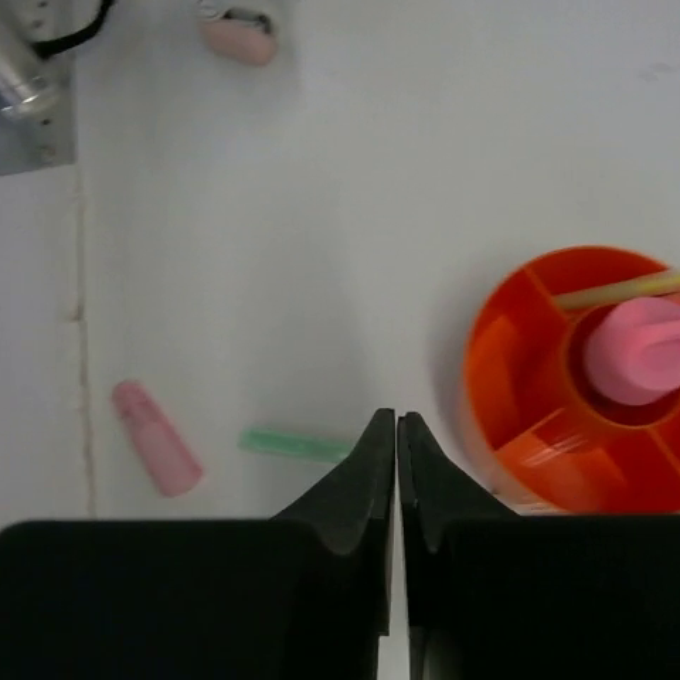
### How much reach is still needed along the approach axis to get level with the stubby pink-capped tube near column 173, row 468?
Approximately 9.0 cm.

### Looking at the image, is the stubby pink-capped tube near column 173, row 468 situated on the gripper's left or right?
Looks like left.

